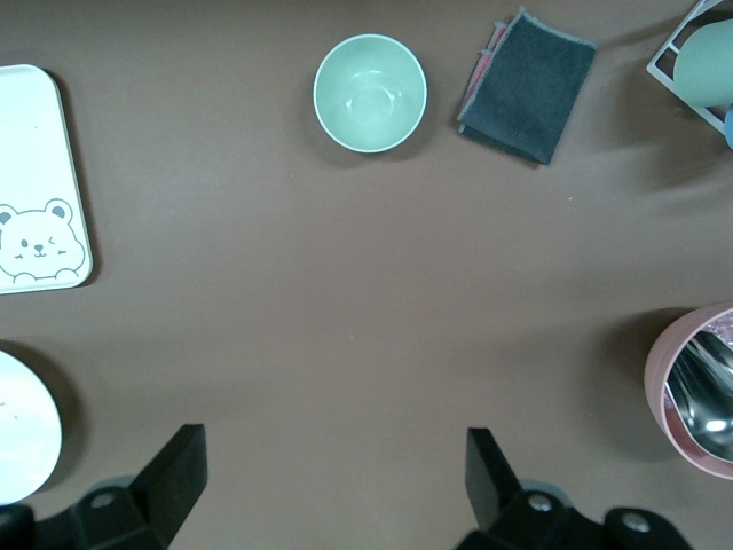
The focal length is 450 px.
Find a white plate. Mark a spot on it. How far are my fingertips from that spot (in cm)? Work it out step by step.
Where the fingertips would meet: at (340, 438), depth ≈ 16.4 cm
White plate: at (29, 413), depth ≈ 57.8 cm
Ahead = object depth − fingertip depth = 57.8 − 16.4 = 41.4 cm
Right of the fingertips ≈ -43.8 cm
Down from the fingertips ≈ 12.0 cm
Distance = √(ahead² + right² + down²) = √(41.4² + (-43.8)² + 12.0²) = 61.5 cm
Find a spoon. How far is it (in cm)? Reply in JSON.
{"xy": [701, 377], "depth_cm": 50.6}
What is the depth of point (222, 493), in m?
0.602
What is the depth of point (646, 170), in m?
0.523
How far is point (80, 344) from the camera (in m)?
0.579
